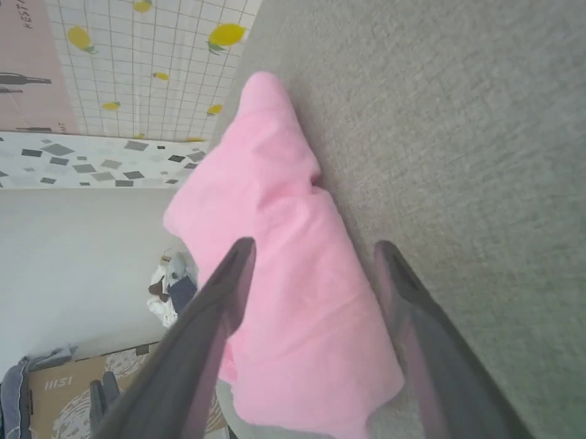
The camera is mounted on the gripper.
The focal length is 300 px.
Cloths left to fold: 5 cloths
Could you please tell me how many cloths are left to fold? There are 5 cloths left to fold.
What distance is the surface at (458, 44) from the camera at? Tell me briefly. 11 centimeters, roughly.
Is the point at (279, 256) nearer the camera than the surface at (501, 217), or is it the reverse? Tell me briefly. The surface at (501, 217), I think.
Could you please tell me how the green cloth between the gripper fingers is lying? The cloth is pink, not green, and lies crumpled.
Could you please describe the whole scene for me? A crumpled pink cloth lies on a plain grey surface, with two dark, blurry gripper fingers reaching towards it from the bottom of the view. To the left are a white grid-patterned material with yellow lemons, a strip with grey diamond shapes, and some cluttered items including what looks like a cardboard box.
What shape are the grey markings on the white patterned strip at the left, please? The grey markings are diamond-shaped.
